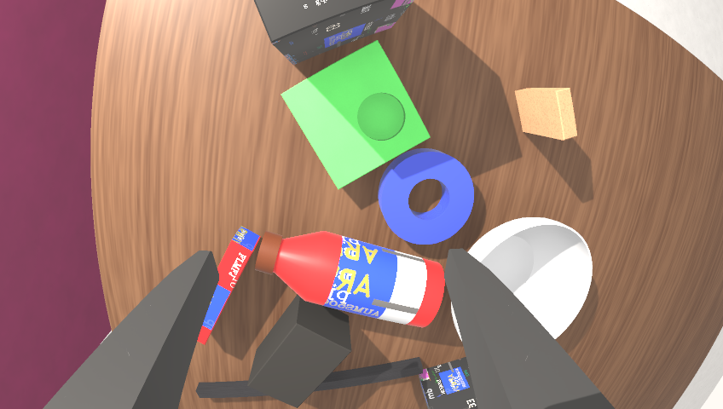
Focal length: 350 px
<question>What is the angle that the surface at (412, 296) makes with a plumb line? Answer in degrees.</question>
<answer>73</answer>
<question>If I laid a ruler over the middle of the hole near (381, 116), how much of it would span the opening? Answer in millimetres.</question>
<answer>33</answer>
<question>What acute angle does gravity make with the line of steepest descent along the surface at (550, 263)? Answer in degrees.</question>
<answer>45</answer>
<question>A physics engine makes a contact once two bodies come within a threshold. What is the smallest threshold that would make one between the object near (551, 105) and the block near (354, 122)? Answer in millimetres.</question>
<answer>84</answer>
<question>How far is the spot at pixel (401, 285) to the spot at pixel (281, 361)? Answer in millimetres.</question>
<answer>112</answer>
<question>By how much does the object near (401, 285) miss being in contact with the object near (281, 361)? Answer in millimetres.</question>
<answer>11</answer>
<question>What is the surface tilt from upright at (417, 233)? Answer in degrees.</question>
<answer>90</answer>
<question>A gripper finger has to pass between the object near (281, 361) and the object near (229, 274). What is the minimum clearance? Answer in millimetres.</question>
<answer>46</answer>
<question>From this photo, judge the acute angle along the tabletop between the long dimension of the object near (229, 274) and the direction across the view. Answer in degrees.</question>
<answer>58</answer>
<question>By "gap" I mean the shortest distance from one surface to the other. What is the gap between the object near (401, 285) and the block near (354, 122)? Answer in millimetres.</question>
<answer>32</answer>
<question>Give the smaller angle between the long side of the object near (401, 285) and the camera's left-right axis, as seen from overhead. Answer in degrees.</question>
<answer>19</answer>
